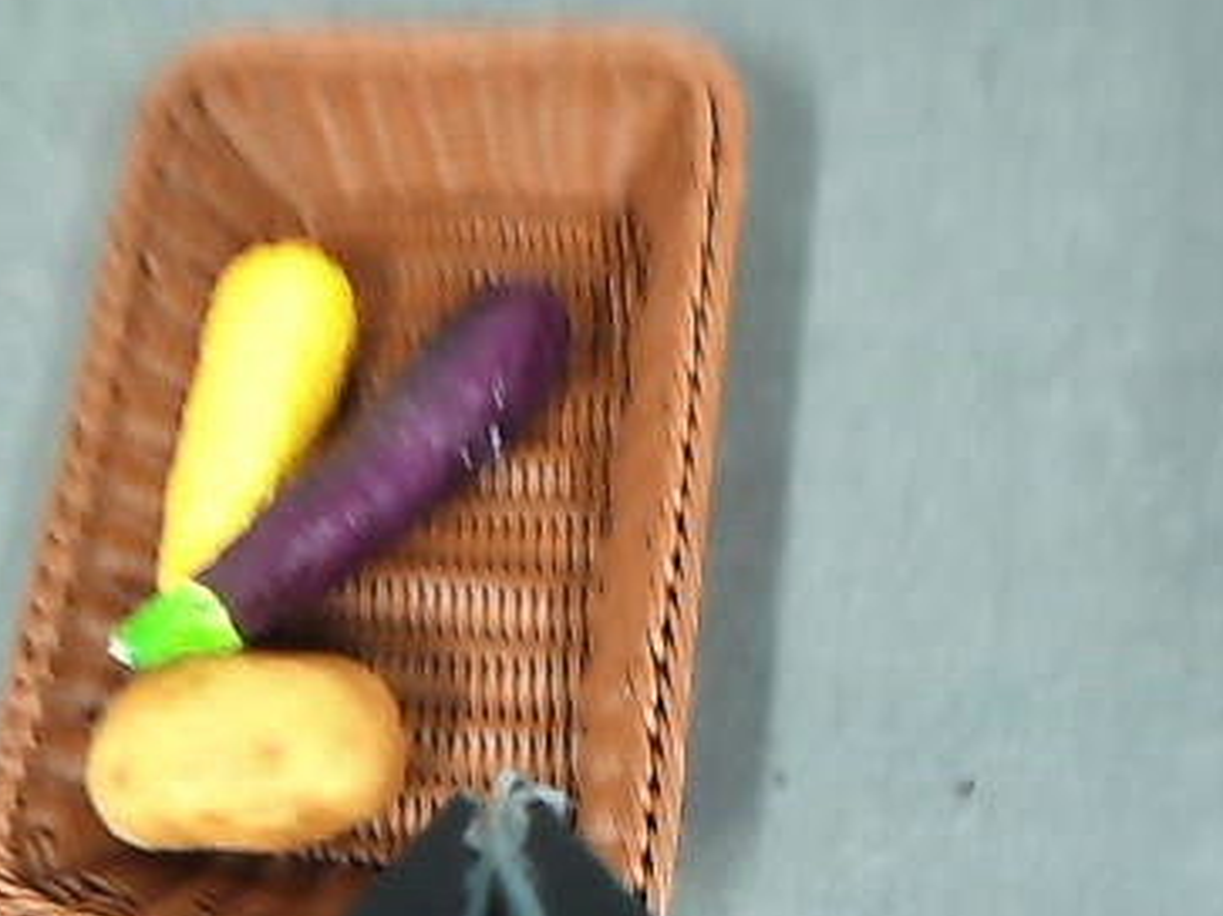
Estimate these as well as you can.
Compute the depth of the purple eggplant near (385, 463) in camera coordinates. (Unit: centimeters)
43.0 cm.
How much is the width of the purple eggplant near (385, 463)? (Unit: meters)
Probably around 0.033 m.
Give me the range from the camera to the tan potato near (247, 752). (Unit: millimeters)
That's 409 mm.
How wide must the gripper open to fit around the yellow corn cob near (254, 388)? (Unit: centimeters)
Something like 4.3 cm.
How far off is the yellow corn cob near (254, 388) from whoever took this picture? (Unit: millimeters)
Maybe 453 mm.
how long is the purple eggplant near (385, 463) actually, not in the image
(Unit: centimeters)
I'd put the purple eggplant near (385, 463) at 15.1 cm.
